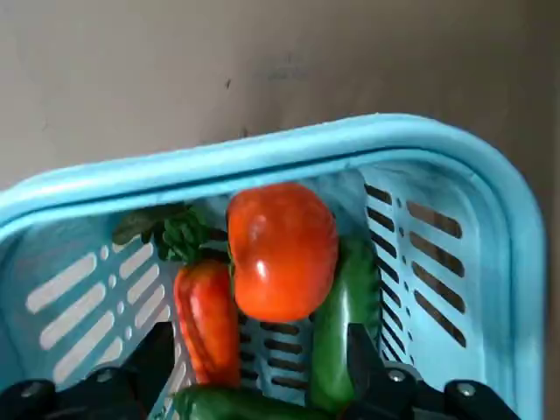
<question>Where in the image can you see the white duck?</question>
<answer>This image doesn't seem to have a white duck in it.</answer>
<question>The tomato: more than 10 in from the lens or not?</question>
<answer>No</answer>
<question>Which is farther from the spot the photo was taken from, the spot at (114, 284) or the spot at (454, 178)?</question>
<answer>The spot at (114, 284)</answer>
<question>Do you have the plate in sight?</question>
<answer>No</answer>
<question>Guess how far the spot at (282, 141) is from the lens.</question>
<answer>3.9 in</answer>
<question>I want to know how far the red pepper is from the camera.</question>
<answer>9.1 in</answer>
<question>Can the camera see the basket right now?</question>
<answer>Yes</answer>
